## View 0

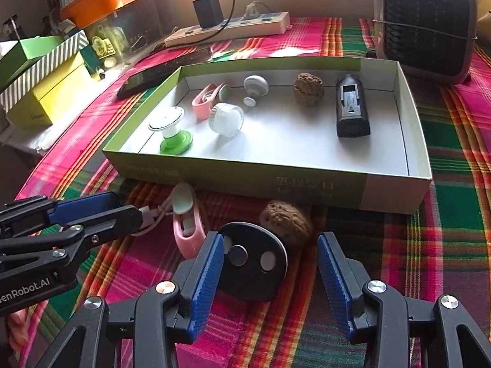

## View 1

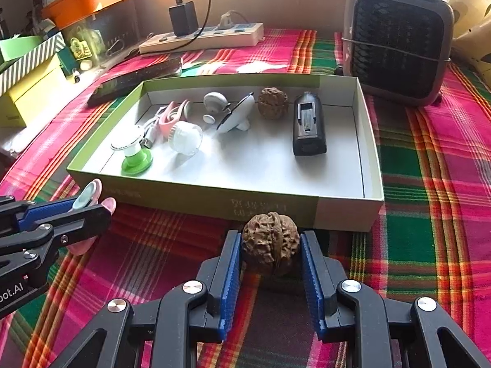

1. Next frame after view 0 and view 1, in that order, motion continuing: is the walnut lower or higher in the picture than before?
lower
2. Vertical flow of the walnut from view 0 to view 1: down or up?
down
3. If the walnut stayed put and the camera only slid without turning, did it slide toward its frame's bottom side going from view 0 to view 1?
no
